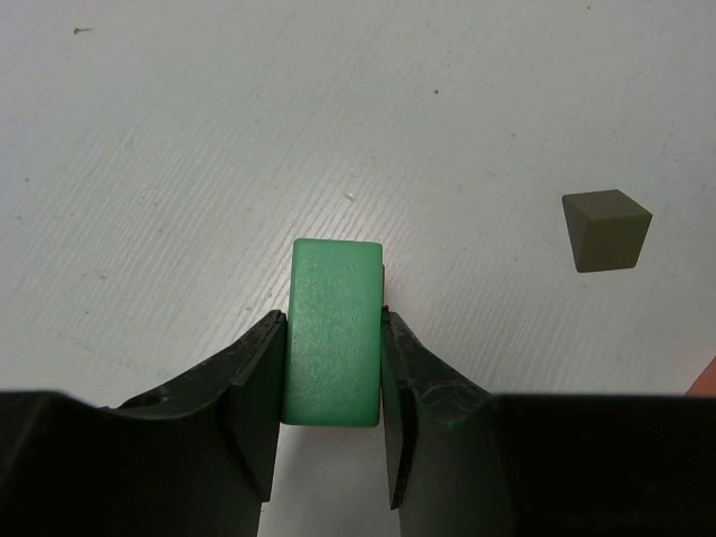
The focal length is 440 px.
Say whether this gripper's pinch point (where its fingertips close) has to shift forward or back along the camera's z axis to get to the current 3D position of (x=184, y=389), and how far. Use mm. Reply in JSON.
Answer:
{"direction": "back", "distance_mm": 69}

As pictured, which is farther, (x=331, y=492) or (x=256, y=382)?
(x=331, y=492)

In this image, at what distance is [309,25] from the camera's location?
0.24 m

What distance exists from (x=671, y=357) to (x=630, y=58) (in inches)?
6.18

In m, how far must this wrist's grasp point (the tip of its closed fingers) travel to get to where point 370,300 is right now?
0.02

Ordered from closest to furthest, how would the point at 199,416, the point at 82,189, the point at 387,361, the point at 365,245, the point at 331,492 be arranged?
the point at 199,416 → the point at 387,361 → the point at 365,245 → the point at 331,492 → the point at 82,189

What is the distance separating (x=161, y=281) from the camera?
210mm

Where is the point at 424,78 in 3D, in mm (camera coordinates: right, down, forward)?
(40, -103, 232)

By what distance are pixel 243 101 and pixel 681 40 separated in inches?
9.34

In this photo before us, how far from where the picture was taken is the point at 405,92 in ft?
0.75

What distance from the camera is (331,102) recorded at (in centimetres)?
22.9

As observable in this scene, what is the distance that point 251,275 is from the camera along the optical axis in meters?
0.21

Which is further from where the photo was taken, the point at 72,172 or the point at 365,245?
the point at 72,172

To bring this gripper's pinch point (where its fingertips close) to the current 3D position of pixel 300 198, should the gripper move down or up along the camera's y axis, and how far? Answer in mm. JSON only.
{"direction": "up", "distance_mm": 54}

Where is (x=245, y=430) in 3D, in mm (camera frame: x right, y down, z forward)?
(-21, 32, 89)

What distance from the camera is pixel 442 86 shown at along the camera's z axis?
0.756 feet

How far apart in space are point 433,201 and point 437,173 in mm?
15

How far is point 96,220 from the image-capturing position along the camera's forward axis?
0.22 meters

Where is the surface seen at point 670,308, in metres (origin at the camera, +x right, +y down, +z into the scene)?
(0.152, 0.017, 0.205)

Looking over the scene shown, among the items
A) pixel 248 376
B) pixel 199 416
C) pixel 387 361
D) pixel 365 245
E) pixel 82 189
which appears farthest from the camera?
pixel 82 189

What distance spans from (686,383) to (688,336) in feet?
0.07

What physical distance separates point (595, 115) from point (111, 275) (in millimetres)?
257

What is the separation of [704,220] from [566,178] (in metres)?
0.07

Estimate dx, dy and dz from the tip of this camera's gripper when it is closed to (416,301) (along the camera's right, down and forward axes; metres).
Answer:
(0.037, -0.003, 0.058)

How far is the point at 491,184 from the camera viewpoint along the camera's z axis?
21.9cm

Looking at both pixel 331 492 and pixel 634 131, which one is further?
pixel 634 131

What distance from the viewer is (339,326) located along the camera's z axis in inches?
5.43
